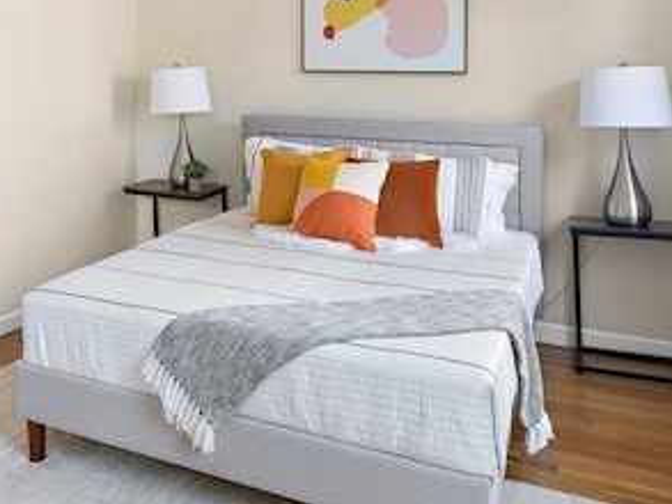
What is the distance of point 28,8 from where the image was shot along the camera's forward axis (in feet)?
13.2

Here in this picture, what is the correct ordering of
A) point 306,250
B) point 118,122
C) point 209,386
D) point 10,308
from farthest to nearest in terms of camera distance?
point 118,122
point 10,308
point 306,250
point 209,386

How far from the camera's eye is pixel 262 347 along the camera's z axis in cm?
231

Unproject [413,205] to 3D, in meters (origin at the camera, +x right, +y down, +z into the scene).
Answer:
(0.32, -0.20, 3.64)

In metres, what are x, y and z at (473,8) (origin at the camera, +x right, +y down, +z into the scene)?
(0.68, -1.24, 4.31)

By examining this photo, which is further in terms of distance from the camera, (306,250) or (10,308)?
(10,308)

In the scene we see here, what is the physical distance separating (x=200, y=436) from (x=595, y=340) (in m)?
2.63

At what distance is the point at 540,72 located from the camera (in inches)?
167

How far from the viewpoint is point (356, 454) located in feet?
7.19

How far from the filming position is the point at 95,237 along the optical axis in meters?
4.80

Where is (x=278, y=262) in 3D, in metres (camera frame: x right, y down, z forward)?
(-0.23, 0.04, 3.21)

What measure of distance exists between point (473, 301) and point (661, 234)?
55.6 inches

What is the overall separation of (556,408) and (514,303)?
95 cm

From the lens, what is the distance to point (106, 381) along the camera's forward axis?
2.52m

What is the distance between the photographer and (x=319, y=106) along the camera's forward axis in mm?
4642

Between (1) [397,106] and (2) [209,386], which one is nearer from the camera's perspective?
(2) [209,386]

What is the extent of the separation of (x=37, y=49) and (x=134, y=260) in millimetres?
1703

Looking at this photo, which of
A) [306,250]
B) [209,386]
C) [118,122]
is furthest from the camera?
[118,122]

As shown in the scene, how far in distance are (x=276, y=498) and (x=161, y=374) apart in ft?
1.89

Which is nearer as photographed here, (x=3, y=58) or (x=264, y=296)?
(x=264, y=296)

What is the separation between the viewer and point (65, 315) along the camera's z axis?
256cm

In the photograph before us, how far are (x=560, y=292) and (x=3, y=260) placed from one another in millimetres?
2871

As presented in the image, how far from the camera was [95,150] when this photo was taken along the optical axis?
4744mm
